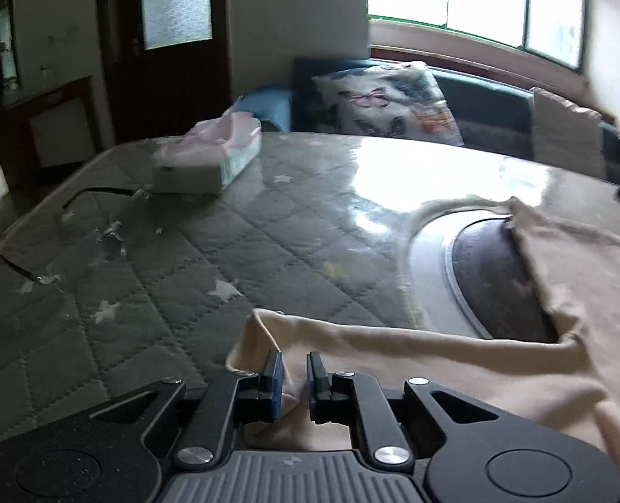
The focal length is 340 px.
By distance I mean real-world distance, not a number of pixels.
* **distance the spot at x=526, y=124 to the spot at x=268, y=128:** 153.3 cm
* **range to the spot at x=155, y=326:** 19.5 cm
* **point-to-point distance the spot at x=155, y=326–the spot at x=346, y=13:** 189.3 cm
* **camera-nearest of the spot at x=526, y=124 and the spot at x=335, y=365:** The spot at x=335, y=365
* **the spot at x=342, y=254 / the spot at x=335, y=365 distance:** 10.7 cm
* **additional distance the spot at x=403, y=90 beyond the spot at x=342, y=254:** 114.7 cm
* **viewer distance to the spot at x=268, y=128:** 110.9 cm
